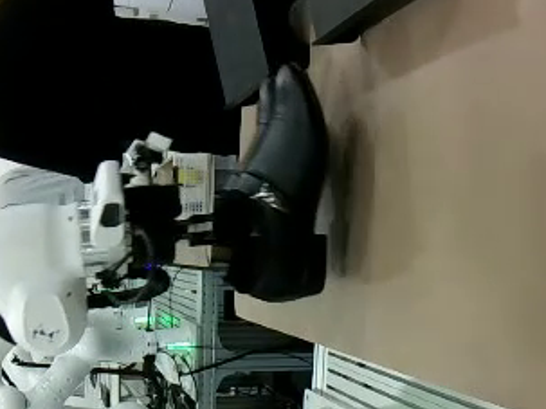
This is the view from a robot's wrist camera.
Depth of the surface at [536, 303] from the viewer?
467 mm
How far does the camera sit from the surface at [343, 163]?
808 mm
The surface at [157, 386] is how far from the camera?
2287 mm
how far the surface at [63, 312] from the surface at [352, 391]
538 mm
